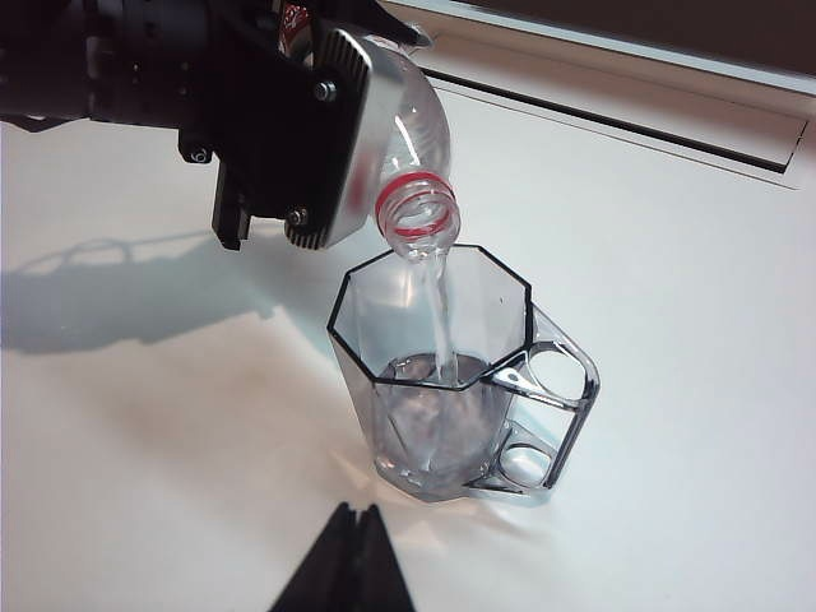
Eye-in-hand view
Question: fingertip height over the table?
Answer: 0.168 metres.

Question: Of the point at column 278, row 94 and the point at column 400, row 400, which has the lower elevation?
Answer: The point at column 400, row 400.

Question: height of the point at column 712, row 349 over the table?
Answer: 0.000 metres.

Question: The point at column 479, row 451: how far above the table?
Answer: 0.040 metres.

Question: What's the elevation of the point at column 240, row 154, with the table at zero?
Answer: 0.142 metres.

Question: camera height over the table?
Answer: 0.263 metres.

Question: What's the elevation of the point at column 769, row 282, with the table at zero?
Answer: 0.000 metres.

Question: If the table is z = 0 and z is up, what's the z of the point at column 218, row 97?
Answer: 0.160 metres.

